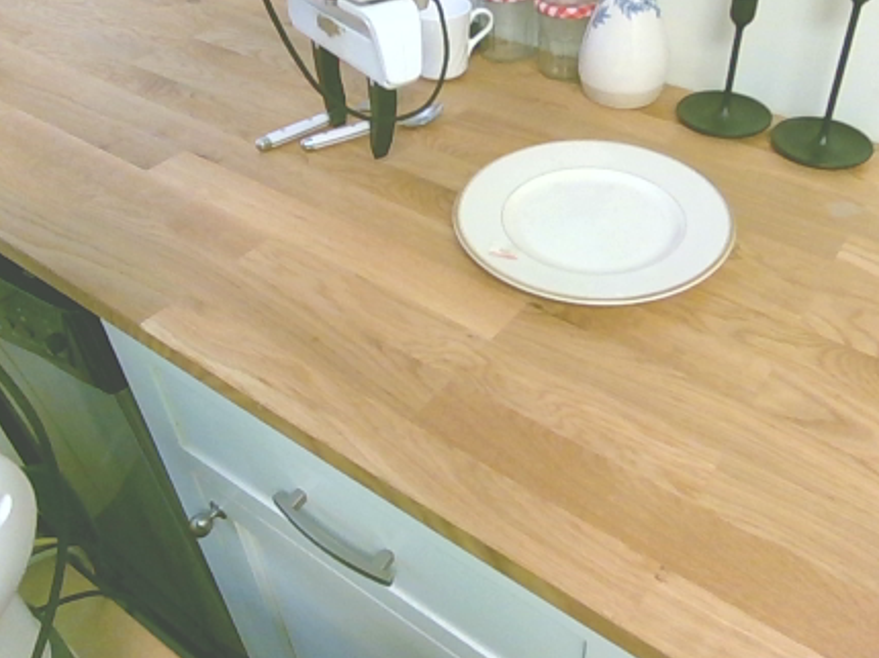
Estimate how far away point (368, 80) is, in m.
0.76
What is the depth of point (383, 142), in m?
0.80
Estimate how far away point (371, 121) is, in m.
0.79
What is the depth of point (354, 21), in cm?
72.7
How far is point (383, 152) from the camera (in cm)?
81.2
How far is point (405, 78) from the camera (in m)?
0.72
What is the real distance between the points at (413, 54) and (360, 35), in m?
0.05
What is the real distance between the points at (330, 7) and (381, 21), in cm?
9.9
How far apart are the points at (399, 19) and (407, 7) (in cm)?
1.5
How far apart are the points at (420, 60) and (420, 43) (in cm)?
1.5
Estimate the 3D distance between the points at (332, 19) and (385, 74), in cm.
9.7
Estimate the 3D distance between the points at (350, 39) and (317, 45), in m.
0.09
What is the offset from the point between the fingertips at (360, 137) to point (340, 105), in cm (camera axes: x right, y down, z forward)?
-2.4, -3.7, 1.2
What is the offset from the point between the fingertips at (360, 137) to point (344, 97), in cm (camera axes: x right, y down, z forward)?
-1.9, -4.5, 1.1
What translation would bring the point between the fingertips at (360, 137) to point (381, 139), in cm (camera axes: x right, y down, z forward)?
2.9, 0.9, -4.6
